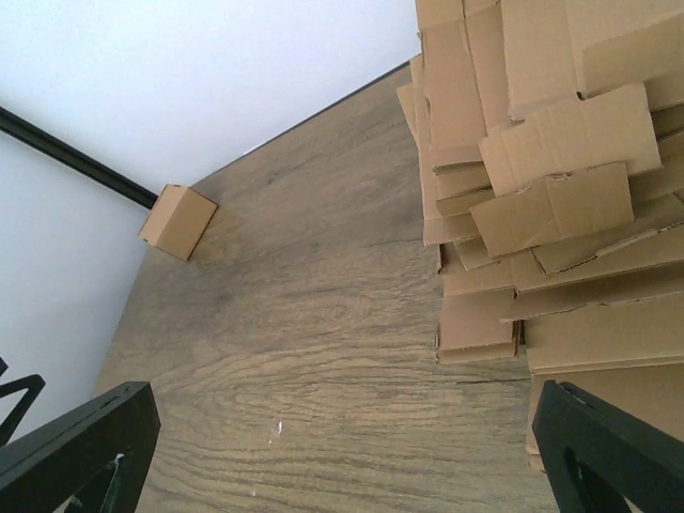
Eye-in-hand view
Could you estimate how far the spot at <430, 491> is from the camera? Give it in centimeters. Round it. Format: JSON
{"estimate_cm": 29}
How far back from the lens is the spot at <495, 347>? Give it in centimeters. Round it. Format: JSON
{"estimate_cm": 27}
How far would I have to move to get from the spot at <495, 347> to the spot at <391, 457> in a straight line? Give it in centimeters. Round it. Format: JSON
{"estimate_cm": 12}
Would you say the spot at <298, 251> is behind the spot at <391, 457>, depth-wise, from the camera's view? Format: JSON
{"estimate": true}
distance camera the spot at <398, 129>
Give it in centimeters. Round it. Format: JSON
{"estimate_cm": 49}
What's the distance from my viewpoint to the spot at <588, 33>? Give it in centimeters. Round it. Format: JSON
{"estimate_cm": 32}
